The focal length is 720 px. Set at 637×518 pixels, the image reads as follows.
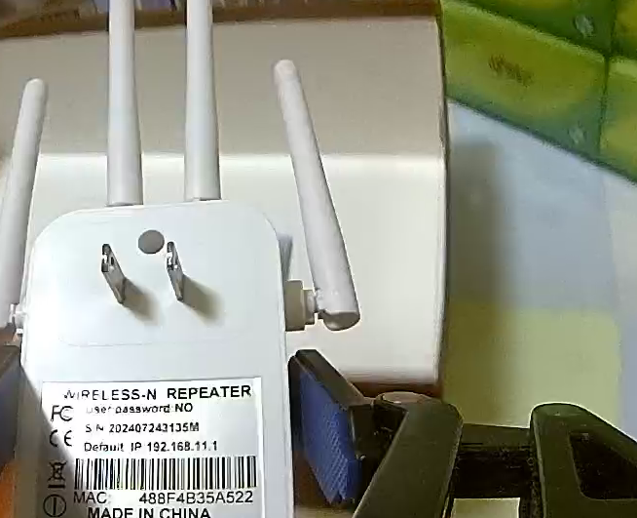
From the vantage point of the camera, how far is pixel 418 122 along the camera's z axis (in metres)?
0.448

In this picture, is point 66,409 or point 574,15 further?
point 574,15

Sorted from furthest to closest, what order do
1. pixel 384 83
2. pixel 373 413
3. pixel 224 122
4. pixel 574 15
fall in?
pixel 224 122 > pixel 384 83 > pixel 574 15 > pixel 373 413

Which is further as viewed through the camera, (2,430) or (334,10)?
(334,10)

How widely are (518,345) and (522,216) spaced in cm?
9.4

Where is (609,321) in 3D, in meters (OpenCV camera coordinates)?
(0.160, 0.036, 0.375)

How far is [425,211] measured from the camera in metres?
0.442

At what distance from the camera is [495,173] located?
18.11 inches

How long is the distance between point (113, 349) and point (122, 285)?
0.041ft

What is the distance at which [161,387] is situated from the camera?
0.421ft

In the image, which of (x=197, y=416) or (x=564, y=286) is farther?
(x=564, y=286)

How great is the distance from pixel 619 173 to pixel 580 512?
0.416 metres

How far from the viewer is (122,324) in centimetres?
13.2

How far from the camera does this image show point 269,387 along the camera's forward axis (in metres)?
0.131

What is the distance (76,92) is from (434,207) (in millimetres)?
247

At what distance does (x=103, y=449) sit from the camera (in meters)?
0.122

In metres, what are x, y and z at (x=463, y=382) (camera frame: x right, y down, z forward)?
(0.074, 0.062, 0.362)

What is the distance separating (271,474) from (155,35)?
355mm

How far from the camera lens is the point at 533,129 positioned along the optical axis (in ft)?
1.544

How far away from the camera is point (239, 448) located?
12.5 centimetres

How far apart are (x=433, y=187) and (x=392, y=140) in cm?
4.0

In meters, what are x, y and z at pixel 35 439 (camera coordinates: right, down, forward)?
(-0.049, 0.033, 0.121)

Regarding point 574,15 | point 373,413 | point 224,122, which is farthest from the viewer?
point 224,122
